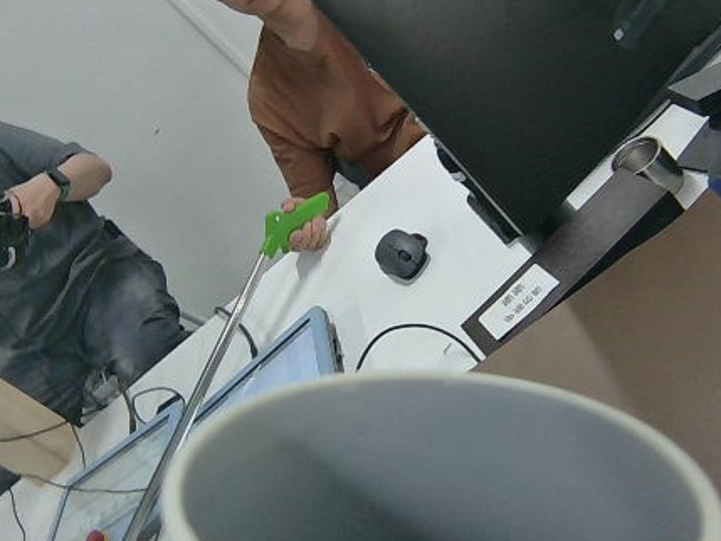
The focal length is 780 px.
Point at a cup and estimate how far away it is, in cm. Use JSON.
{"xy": [402, 499], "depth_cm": 15.7}
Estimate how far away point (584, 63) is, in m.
0.614
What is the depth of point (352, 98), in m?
1.342
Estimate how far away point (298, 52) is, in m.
1.286
